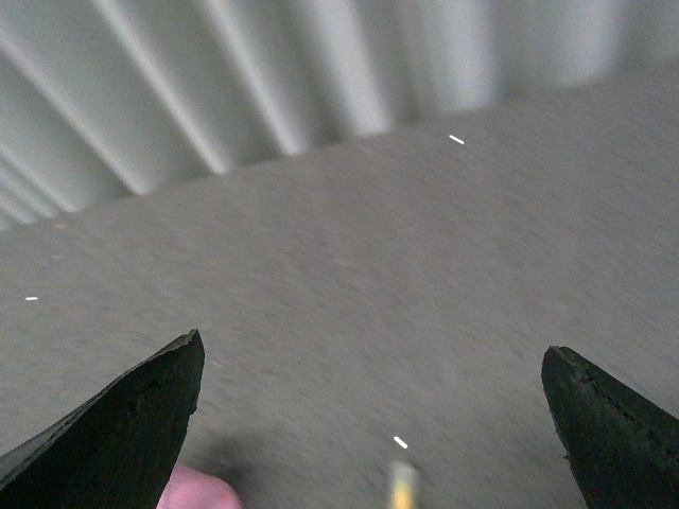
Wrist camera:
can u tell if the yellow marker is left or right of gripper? right
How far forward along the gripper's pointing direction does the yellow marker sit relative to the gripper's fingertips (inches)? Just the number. 3.6
